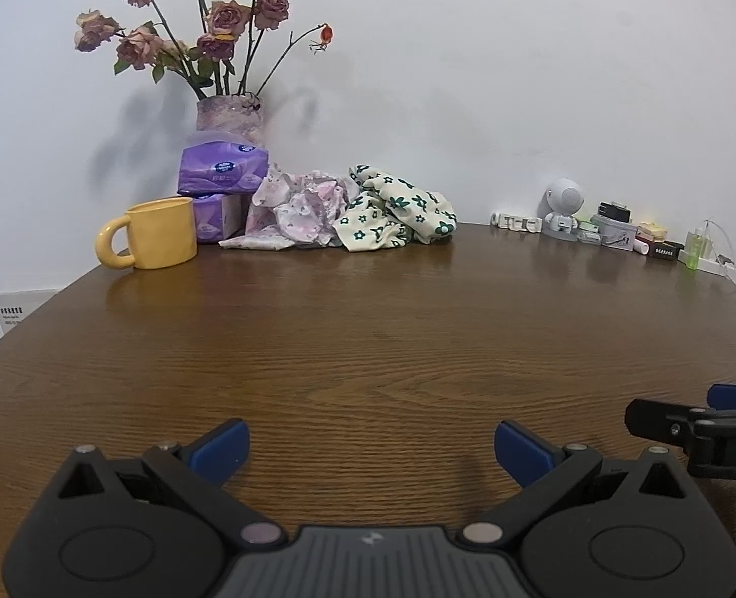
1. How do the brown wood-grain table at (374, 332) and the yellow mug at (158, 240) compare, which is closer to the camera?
The brown wood-grain table
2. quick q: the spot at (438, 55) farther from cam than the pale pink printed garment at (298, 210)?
Yes
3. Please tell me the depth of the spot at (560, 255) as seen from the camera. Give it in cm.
58.1 centimeters
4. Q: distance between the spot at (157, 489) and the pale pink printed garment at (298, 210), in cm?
44.8 centimeters
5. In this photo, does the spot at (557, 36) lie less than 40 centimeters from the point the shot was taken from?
No
